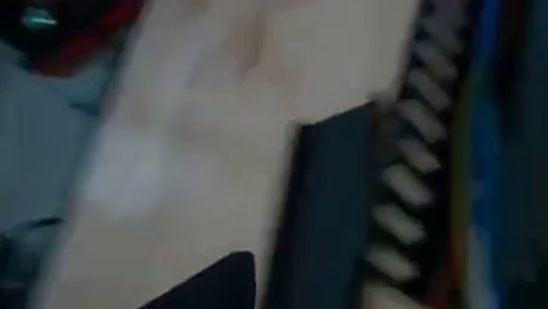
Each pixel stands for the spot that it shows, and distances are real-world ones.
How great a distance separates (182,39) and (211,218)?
0.230 m

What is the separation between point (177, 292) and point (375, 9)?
0.269 metres

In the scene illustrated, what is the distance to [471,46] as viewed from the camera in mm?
218

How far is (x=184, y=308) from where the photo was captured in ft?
0.267

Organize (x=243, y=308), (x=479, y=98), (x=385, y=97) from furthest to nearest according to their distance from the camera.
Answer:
(x=385, y=97) → (x=479, y=98) → (x=243, y=308)

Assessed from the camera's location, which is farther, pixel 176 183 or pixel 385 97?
pixel 176 183

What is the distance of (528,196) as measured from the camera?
175 millimetres

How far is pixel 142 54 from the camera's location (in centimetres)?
57.5

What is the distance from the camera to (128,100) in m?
0.538

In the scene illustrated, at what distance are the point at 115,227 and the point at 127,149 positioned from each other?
0.278 ft

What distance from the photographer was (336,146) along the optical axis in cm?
28.3

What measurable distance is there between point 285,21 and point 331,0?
1.70 inches

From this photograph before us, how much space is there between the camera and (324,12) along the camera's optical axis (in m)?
0.363

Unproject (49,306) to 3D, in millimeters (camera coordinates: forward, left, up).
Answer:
(433, 169, -116)

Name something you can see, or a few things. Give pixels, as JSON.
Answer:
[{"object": "cables", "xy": [483, 198]}]

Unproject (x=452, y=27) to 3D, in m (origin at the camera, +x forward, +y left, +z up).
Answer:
(0.216, -0.072, 0.051)

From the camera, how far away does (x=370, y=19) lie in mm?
321

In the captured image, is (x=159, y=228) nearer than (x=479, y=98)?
No
